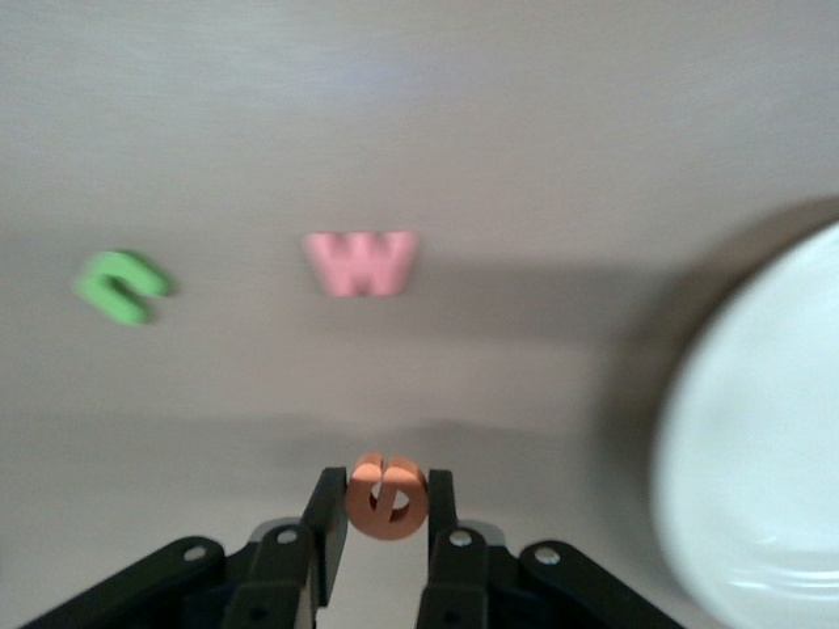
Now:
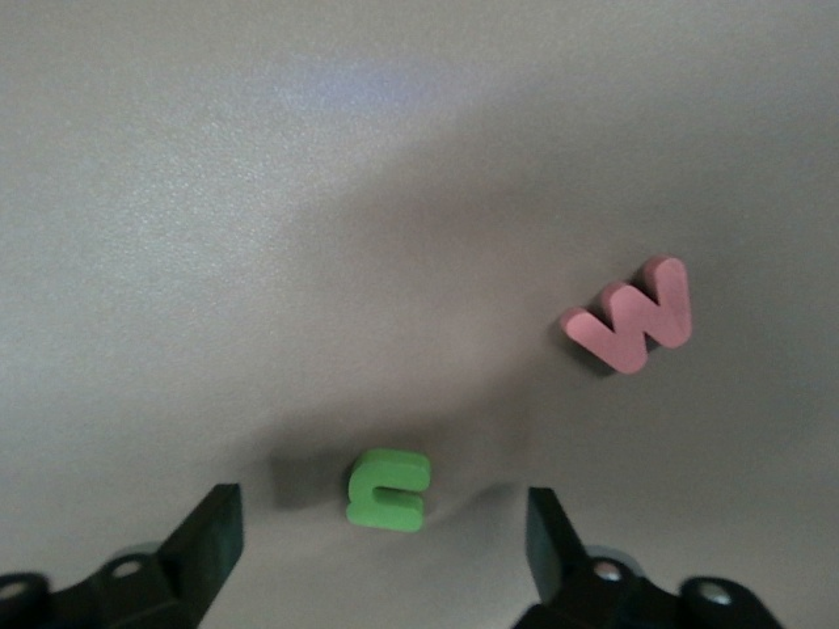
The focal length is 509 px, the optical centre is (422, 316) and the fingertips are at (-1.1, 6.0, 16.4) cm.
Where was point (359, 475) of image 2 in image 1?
[93, 261]
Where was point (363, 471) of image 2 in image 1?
[97, 259]
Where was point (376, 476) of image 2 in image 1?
[107, 266]
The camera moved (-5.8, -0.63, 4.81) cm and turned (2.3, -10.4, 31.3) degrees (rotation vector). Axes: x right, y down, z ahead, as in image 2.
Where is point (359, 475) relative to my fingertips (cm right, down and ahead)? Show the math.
Same point in image 1: (93, 261)
Lens distortion: small
Without the rotation = (93, 261) rotated by (-2.3, 10.4, -31.3) degrees = (229, 424)
Disparity in x = 229 - 359 = -130 px
Pixels from centre = 229 - 422 = -193 px
Depth = (focal length × move right - pixels from centre × move ahead) / disparity = (509 × (-5.8) - (-193) × 4.81) / (-130) = (-2952.2 - (-928.33)) / (-130) = -2023.87 / (-130) = 15.6 cm
Right of the camera = (x - centre x) × depth / focal length = (359 - 422) × 15.6 / 509 = -1.9 cm
Down from the camera = (y - centre y) × depth / focal length = (475 - 316) × 15.6 / 509 = 4.9 cm
Offset = (right, down, depth) - fingertips = (-1.9, 4.9, 15.6) - (-1.1, 6.0, 16.4) = (-0.8, -1.1, -0.8) cm
Would closing now pinch that exact spot? maybe
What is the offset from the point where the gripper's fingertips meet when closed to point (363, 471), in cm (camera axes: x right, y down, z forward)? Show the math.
Same point in image 1: (97, 259)
Lens distortion: small
Without the rotation = (97, 259) rotated by (-2.3, 10.4, -31.3) degrees = (231, 421)
Disparity in x = 231 - 363 = -132 px
Pixels from centre = 231 - 422 = -191 px
Depth = (focal length × move right - pixels from centre × move ahead) / disparity = (509 × (-5.8) - (-191) × 4.81) / (-132) = (-2952.2 - (-918.71)) / (-132) = -2033.49 / (-132) = 15.4 cm
Right of the camera = (x - centre x) × depth / focal length = (363 - 422) × 15.4 / 509 = -1.8 cm
Down from the camera = (y - centre y) × depth / focal length = (471 - 316) × 15.4 / 509 = 4.7 cm
Offset = (right, down, depth) - fingertips = (-1.8, 4.7, 15.4) - (-1.1, 6.0, 16.4) = (-0.7, -1.3, -1.0) cm
Would closing now pinch that exact spot? maybe
